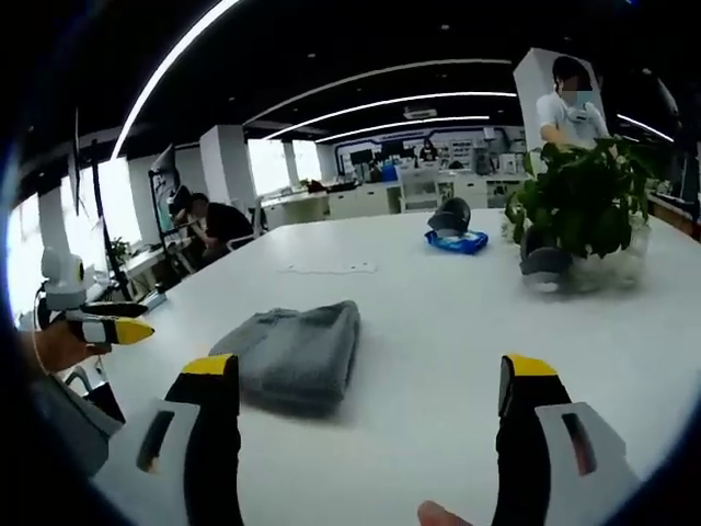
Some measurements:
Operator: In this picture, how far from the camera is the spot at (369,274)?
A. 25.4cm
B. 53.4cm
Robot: B
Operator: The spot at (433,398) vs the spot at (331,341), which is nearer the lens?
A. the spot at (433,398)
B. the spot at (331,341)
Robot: A
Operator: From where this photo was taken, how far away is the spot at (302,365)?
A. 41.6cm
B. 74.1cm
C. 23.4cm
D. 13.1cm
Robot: C
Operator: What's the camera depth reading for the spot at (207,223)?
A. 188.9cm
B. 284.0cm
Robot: A
